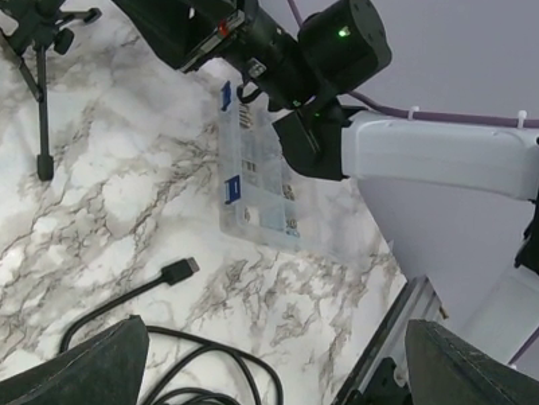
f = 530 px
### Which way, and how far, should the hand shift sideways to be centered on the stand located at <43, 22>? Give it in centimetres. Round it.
19 left

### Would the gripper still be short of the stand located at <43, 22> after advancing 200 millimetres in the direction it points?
yes

